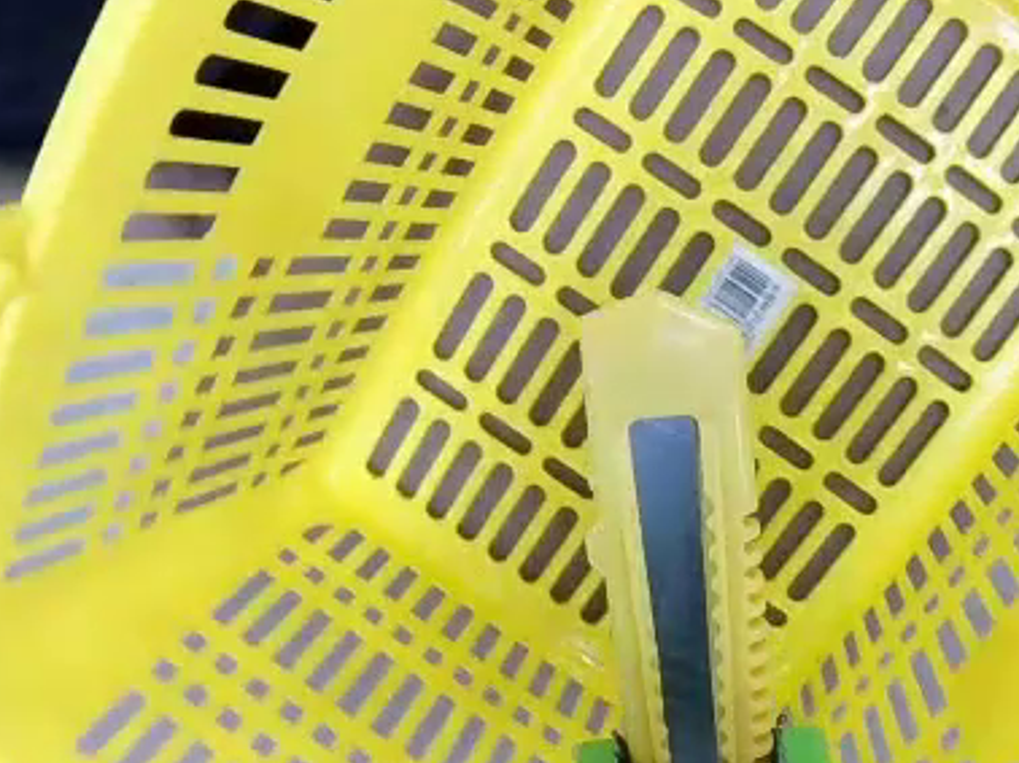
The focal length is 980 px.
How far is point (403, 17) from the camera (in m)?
0.209
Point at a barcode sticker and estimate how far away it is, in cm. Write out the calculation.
Pixel: (750, 289)
Opposite edges: (717, 275), (778, 320)
Span in the image = sqrt((778 - 717)^2 + (320 - 275)^2) = 76 px
Physical span ≈ 2.5 cm
Distance from the camera = focal length * physical span / span in the image = 980 * 2.5 / 76 = 32.2 cm
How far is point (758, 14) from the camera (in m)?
0.286
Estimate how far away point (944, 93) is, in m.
0.285
